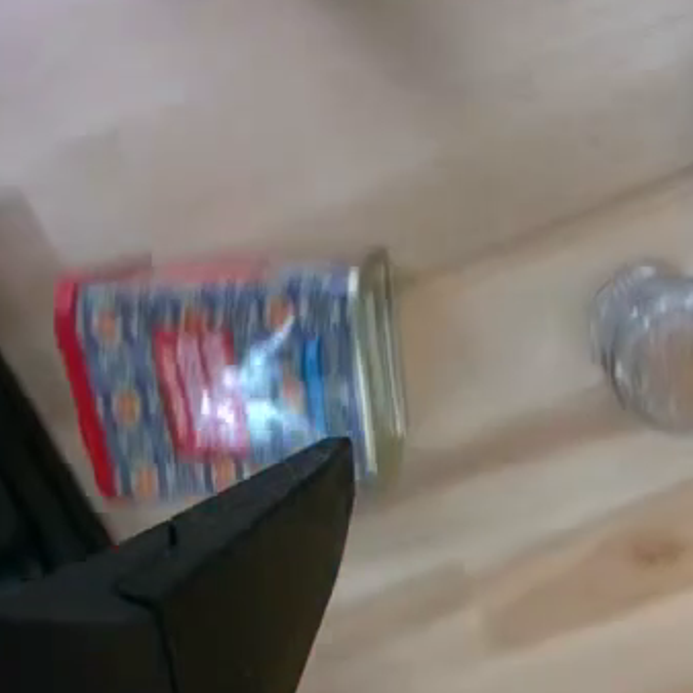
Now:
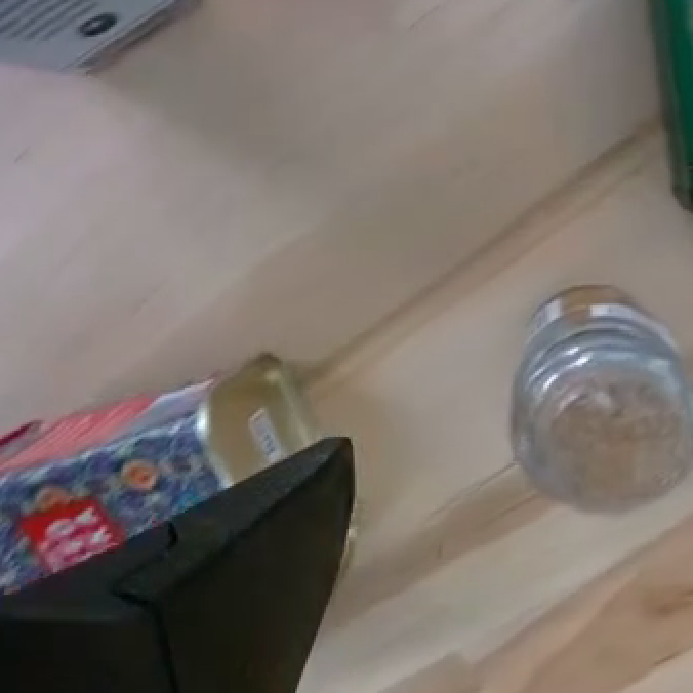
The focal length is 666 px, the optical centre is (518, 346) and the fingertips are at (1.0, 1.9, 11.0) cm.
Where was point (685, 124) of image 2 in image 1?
out of view
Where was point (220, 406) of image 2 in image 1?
[355, 278]
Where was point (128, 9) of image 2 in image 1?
out of view
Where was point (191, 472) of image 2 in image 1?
[328, 323]
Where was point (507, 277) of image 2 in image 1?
[594, 241]
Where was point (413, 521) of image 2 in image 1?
[456, 431]
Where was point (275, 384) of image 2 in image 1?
[378, 283]
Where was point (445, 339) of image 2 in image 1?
[531, 279]
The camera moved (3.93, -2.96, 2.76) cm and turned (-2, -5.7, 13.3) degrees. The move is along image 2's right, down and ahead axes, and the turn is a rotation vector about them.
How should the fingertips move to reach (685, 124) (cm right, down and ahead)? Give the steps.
In image 1: out of view, so can't triangulate
Depth ≈ 13.6 cm
Right of the camera = (x − centre x) × depth ÷ focal length = (685 − 518) × 13.6 ÷ 666 = 3.4 cm
Down from the camera = (y − centre y) × depth ÷ focal length = (124 − 346) × 13.6 ÷ 666 = -4.5 cm
From the fingertips = (right, down, depth) − fingertips = (3.4, -4.5, 13.6) − (1.0, 1.9, 11.0) = (2.4, -6.4, 2.6) cm
Between the fingers? no
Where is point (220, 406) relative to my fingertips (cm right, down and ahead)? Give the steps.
In image 1: (355, 278)
Lens distortion: small
Corrected for the turn = (355, 278) rotated by (2, 5.7, -13.3) degrees = (409, 287)
Parallax in x = 409 − 220 = 189 px
Pixels from centre = 409 − 518 = -109 px
Depth = (focal length × move right − pixels from centre × move ahead) ÷ parallax = (666 × 3.93 − (-109) × 2.76) ÷ 189 = (2617.38 − (-300.84)) ÷ 189 = 2918.22 ÷ 189 = 15.4 cm
Right of the camera = (x − centre x) × depth ÷ focal length = (220 − 518) × 15.4 ÷ 666 = -6.9 cm
Down from the camera = (y − centre y) × depth ÷ focal length = (406 − 346) × 15.4 ÷ 666 = 1.4 cm
From the fingertips = (right, down, depth) − fingertips = (-6.9, 1.4, 15.4) − (1.0, 1.9, 11.0) = (-7.9, -0.5, 4.4) cm
Between the fingers? no
